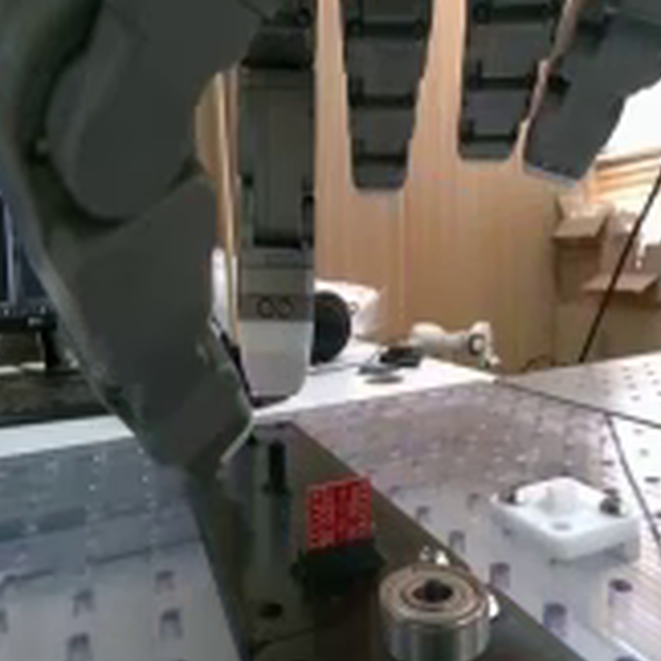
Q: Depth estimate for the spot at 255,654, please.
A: about 14 centimetres
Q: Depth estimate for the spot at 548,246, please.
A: about 330 centimetres
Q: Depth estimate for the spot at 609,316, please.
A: about 294 centimetres
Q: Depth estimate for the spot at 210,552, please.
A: about 19 centimetres
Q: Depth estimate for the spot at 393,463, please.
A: about 28 centimetres
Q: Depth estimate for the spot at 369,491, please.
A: about 17 centimetres
